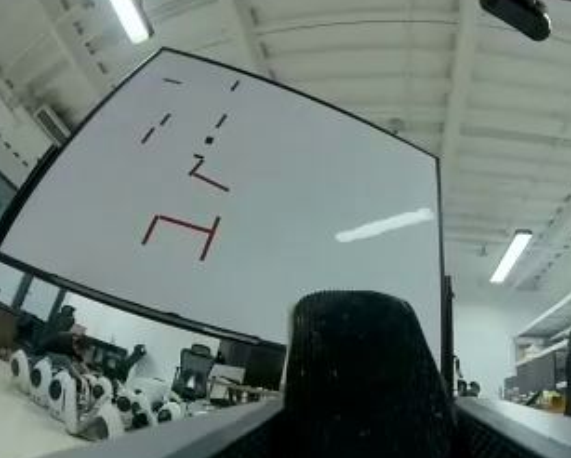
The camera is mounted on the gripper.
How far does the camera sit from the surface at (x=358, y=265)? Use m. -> 0.726 meters
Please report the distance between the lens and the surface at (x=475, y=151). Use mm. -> 2175 millimeters
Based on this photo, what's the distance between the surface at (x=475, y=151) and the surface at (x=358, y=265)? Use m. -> 2.256 meters
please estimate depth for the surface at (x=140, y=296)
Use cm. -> 58.6 centimeters
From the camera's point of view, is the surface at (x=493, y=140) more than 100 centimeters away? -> yes
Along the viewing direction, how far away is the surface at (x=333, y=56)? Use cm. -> 199.5 centimeters
